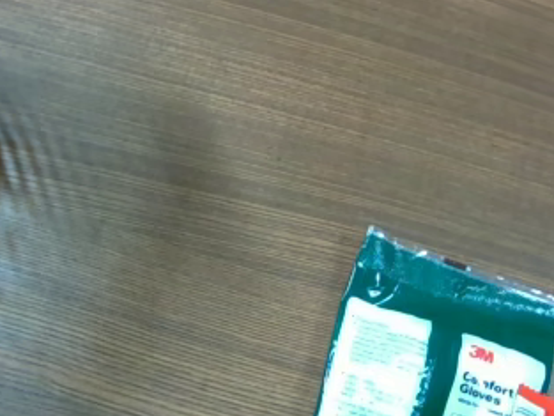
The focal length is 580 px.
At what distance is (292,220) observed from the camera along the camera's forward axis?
36.5cm

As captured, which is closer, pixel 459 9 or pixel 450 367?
pixel 450 367

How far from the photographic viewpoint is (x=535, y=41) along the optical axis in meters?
0.43

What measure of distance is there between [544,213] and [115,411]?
30.3cm

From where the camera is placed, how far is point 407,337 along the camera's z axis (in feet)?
1.12

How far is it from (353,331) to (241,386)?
7.3 centimetres

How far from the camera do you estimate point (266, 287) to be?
350 mm

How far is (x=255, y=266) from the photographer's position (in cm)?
35.3

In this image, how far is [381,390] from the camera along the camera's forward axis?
33.0 cm

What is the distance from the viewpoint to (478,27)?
0.43 m

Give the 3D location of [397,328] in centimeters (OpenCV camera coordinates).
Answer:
(7.1, 7.2, 34.3)

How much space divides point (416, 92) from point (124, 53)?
7.98 inches

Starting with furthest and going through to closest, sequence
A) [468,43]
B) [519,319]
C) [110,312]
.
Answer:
1. [468,43]
2. [519,319]
3. [110,312]

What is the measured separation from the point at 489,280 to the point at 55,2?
34.0 cm

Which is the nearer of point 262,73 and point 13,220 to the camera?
point 13,220

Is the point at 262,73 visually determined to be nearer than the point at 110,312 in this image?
No

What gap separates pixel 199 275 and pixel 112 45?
16.6 cm

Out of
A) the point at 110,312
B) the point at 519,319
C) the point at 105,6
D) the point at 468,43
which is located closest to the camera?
the point at 110,312

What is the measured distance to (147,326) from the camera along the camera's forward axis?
333 mm

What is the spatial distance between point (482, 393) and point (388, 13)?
0.880 feet

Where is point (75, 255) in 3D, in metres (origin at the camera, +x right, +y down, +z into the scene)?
(-0.120, 0.028, 0.338)

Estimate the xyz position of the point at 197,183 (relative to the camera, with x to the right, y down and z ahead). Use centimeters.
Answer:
(-5.1, -1.6, 36.3)

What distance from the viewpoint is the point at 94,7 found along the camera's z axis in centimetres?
38.7
